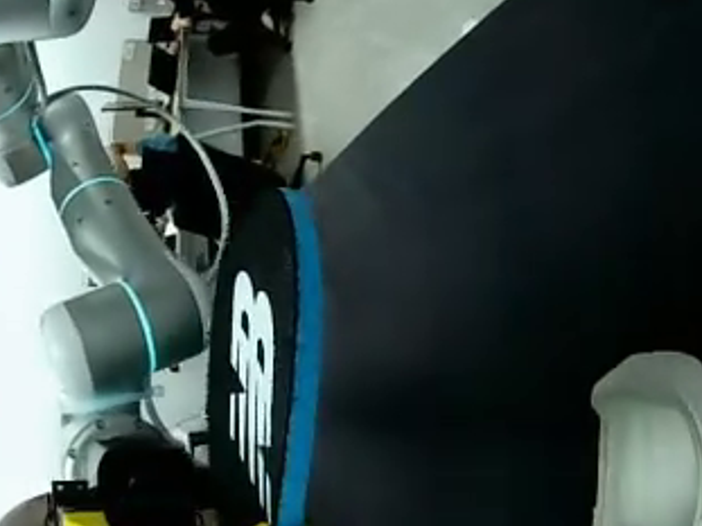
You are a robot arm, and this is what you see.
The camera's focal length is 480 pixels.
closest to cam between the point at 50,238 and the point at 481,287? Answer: The point at 481,287.
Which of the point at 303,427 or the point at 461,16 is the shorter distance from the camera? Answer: The point at 303,427.
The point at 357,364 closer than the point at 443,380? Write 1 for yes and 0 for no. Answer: 0
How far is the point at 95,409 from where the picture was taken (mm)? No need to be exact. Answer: About 376 mm.
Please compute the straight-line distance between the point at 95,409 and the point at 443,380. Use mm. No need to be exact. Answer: About 364 mm.
